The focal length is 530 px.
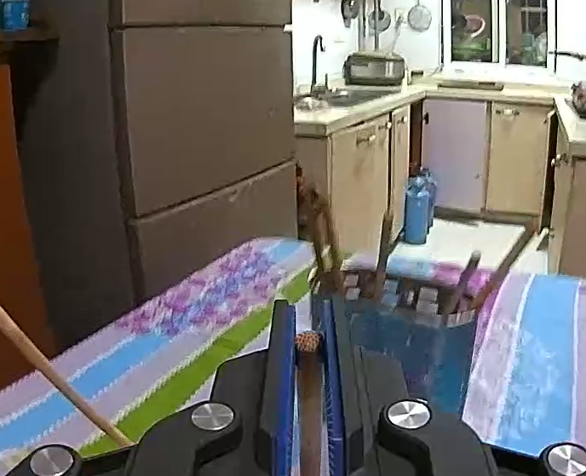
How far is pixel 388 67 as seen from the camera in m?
3.006

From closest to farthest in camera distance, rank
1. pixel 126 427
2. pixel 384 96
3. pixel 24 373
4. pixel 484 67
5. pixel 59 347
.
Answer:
pixel 126 427
pixel 24 373
pixel 59 347
pixel 384 96
pixel 484 67

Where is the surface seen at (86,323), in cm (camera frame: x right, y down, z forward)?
(-47.8, 20.7, 114.7)

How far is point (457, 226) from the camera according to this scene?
3.017 metres

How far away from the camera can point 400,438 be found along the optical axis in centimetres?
8.0

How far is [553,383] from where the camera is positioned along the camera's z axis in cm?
49.8

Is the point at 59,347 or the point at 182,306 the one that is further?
the point at 59,347

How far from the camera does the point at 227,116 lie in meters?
1.109

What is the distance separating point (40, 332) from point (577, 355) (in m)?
1.033

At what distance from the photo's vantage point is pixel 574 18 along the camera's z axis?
2777mm

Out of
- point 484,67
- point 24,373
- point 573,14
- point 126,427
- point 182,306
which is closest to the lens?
point 126,427

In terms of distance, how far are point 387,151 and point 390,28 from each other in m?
1.349

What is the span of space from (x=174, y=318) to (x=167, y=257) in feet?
1.206

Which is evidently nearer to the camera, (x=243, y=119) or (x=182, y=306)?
(x=182, y=306)

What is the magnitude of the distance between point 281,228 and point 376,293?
91.4cm

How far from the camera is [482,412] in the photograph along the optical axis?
18.57 inches

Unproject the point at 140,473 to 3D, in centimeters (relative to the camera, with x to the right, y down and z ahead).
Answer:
(-2.3, 3.6, 7.1)

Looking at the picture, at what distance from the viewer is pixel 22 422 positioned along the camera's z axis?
0.462 m

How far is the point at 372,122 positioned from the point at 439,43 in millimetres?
1481

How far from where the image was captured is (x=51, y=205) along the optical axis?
1.082 metres

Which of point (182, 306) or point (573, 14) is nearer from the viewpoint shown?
point (182, 306)

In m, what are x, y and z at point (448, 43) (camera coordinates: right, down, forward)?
(1.062, -1.304, 3.287)

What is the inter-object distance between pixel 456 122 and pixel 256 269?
240.1cm
